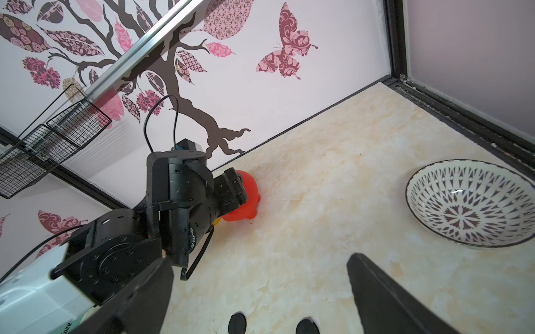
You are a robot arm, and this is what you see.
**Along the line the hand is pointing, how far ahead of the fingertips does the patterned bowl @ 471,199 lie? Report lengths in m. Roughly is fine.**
0.15

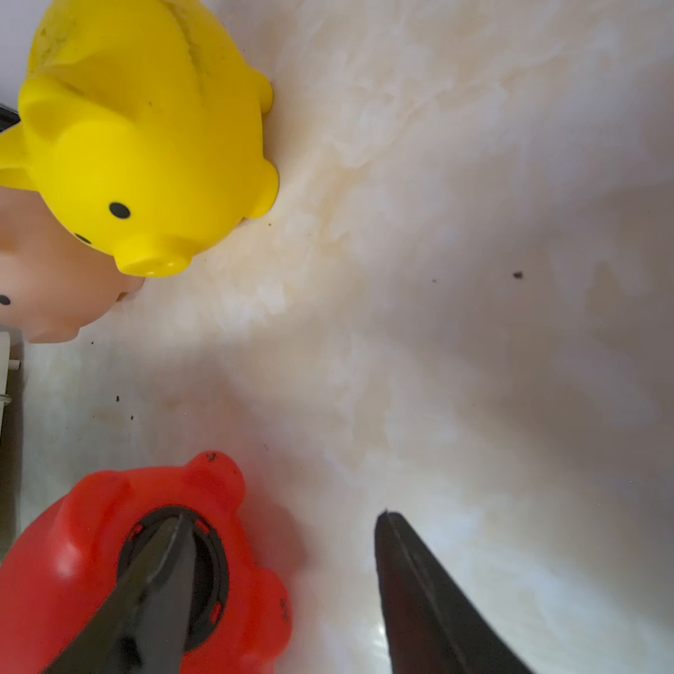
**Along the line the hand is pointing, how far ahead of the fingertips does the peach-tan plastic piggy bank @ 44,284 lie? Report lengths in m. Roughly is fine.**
0.15

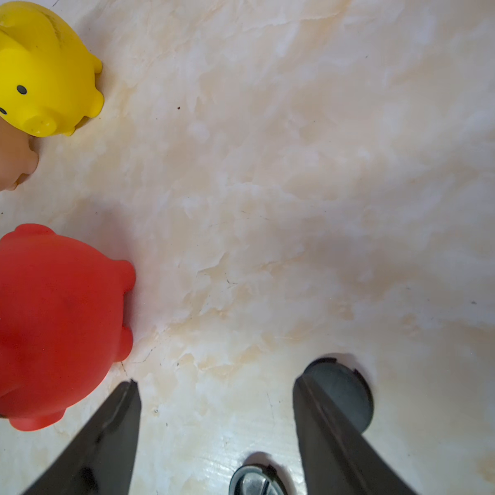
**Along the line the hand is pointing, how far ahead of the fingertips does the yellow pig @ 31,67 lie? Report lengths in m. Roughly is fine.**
0.22

